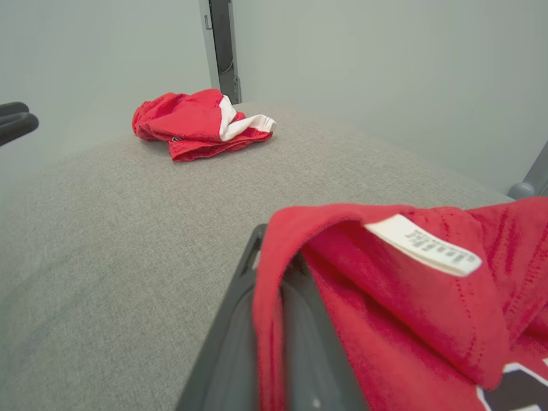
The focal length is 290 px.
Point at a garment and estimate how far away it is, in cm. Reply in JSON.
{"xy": [195, 121], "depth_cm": 36.7}
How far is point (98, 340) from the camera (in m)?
0.202
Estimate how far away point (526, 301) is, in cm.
11.8
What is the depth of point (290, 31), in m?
0.830
